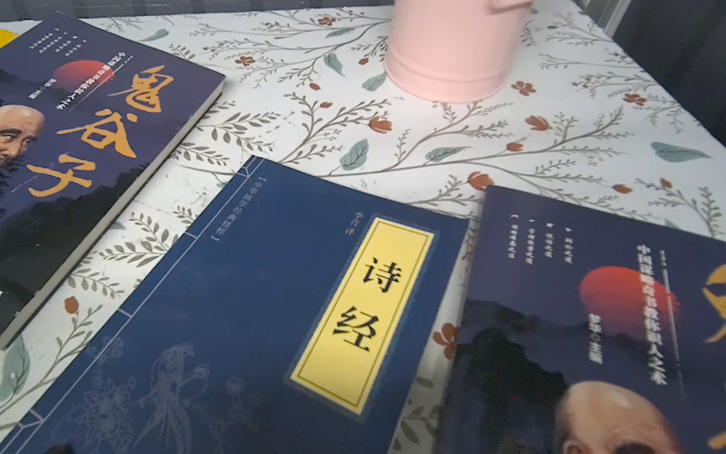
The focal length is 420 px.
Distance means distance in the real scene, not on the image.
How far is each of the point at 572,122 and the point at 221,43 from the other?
285mm

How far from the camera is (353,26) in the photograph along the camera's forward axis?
40.2 centimetres

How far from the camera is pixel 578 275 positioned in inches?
8.83

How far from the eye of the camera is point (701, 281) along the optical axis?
0.230m

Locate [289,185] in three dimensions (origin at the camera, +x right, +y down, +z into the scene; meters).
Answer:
(-0.046, -0.023, 0.248)

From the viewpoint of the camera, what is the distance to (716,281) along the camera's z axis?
231mm

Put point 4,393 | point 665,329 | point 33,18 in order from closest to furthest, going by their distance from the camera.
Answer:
point 4,393, point 665,329, point 33,18

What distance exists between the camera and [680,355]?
20.2 centimetres

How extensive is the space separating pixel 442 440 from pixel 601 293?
4.20 inches

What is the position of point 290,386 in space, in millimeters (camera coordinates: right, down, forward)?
(-31, 61, 169)

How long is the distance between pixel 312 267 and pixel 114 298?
0.330ft

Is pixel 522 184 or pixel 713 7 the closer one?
pixel 522 184

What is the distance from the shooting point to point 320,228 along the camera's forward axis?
229 millimetres

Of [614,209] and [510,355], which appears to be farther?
[614,209]

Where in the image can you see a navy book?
[244, 368]

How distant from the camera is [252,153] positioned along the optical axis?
0.272 metres

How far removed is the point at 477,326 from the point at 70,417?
0.175 metres

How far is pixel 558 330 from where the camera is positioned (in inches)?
7.94
